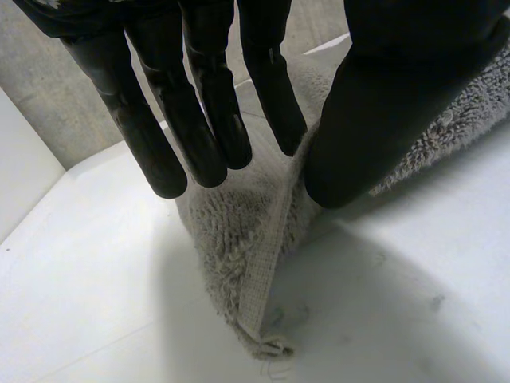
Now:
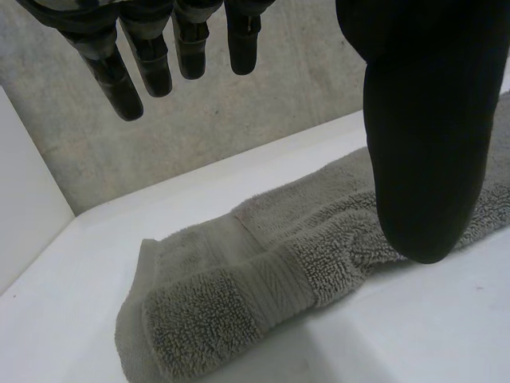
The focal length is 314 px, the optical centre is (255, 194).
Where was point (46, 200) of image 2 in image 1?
[30, 153]
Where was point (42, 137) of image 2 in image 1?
[13, 85]
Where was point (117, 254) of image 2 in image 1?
[115, 193]
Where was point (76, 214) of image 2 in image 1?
[66, 168]
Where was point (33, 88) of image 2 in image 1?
out of view
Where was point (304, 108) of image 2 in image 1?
[302, 27]
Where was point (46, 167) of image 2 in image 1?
[24, 118]
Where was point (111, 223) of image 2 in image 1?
[104, 169]
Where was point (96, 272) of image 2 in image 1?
[94, 213]
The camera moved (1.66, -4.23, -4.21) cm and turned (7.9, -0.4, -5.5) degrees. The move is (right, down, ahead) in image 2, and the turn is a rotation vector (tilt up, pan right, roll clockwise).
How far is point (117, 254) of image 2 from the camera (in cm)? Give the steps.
In image 1: (115, 193)
Lens distortion: small
With the camera's turn undone = (115, 193) rotated by (-7.9, 0.4, 5.5) degrees = (115, 223)
Parallax in y = 223 - 254 = -31 px
Pixels from centre = 223 - 194 = 29 px
Depth = (focal length × move down - pixels from centre × move ahead) / parallax = (314 × (-4.23) - 29 × (-4.21)) / (-31) = (-1328.22 - (-122.09)) / (-31) = -1206.13 / (-31) = 38.9 cm
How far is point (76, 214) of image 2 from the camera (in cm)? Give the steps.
In image 1: (66, 168)
Lens distortion: small
With the camera's turn undone = (66, 168) rotated by (-7.9, 0.4, 5.5) degrees = (71, 194)
Parallax in y = 194 - 214 = -20 px
Pixels from centre = 194 - 194 = 0 px
Depth = (focal length × move down - pixels from centre × move ahead) / parallax = (314 × (-4.23) - 0 × (-4.21)) / (-20) = (-1328.22 - 0) / (-20) = -1328.22 / (-20) = 66.4 cm
